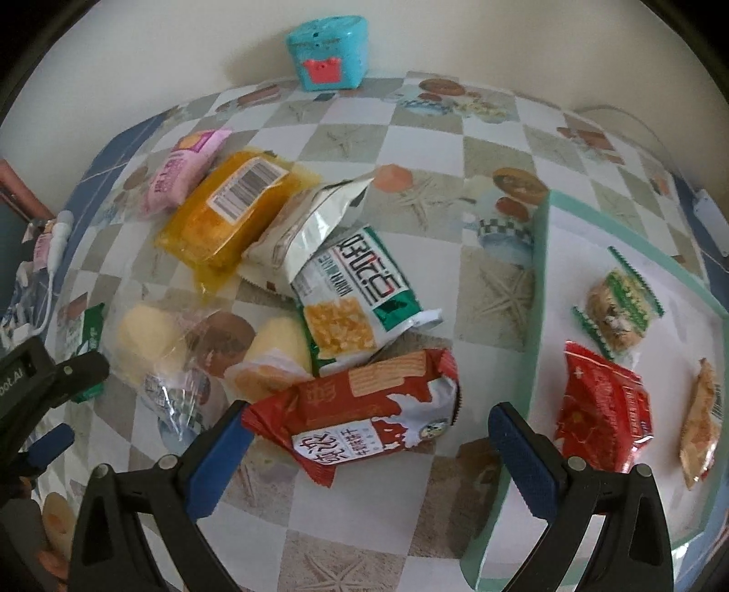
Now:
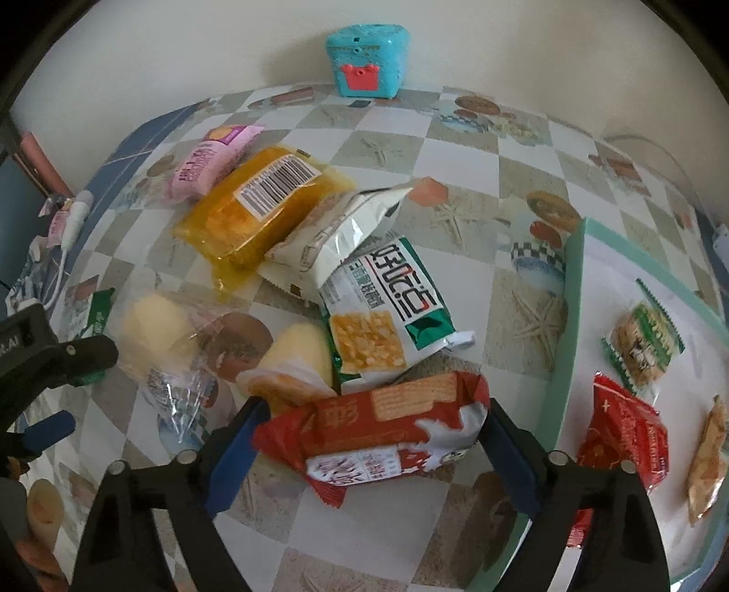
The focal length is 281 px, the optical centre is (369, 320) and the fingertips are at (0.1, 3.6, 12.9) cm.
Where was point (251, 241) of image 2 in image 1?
[227, 244]
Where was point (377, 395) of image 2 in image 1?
[352, 375]
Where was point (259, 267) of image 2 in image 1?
[237, 268]
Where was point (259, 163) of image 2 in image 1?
[227, 169]
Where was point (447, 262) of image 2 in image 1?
[414, 246]
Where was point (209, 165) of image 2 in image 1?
[182, 175]
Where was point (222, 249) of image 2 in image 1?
[200, 254]
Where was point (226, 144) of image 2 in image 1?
[197, 151]
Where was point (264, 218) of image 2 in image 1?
[237, 222]
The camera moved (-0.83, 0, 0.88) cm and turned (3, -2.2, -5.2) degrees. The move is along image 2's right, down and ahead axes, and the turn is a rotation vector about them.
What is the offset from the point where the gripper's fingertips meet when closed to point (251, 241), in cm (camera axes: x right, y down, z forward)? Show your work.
Match in image 1: (227, 244)
Lens distortion: too large to triangulate
Depth by eye ≈ 14.3 cm
Right of the camera ≈ -6.6 cm
Down from the camera ≈ -4.5 cm
Offset = (right, down, depth) - fingertips = (-6.6, -4.5, 14.3) - (0.1, 3.6, 12.9) = (-6.7, -8.1, 1.4) cm
Between the fingers? no
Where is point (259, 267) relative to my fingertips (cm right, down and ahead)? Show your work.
Match in image 1: (237, 268)
Lens distortion: small
With the camera's turn undone = (237, 268) rotated by (-3, 2.2, 5.2) degrees = (255, 273)
Parallax in y = 273 - 267 = 6 px, too small to triangulate
Depth by eye ≈ 15.6 cm
Right of the camera ≈ -6.6 cm
Down from the camera ≈ -3.1 cm
Offset = (right, down, depth) - fingertips = (-6.6, -3.1, 15.6) - (0.1, 3.6, 12.9) = (-6.7, -6.7, 2.7) cm
Between the fingers? no
